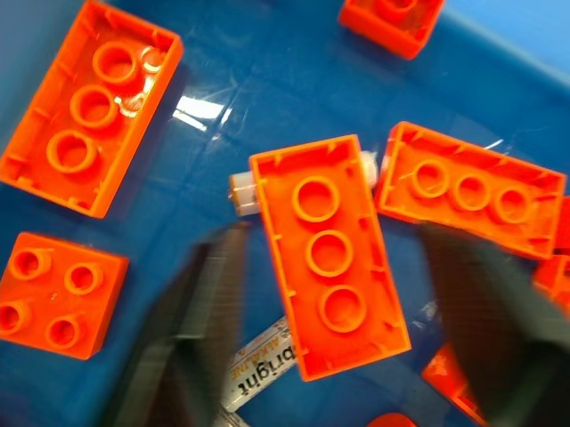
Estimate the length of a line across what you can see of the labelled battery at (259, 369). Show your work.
True size ~ 1.3 cm
Endpoints: (243, 348), (270, 383)
Apparent size = sqrt((270 - 243)**2 + (383 - 348)**2) = 44 px
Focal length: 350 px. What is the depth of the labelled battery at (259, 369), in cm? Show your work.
Distance from the camera = focal length * true size / apparent size = 350 * 1.3 / 44 = 10.3 cm
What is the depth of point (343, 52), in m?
0.129
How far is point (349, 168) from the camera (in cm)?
10.4
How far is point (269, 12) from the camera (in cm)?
12.9
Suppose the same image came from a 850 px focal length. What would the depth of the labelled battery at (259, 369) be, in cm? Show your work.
Distance from the camera = focal length * true size / apparent size = 850 * 1.3 / 44 = 25.1 cm
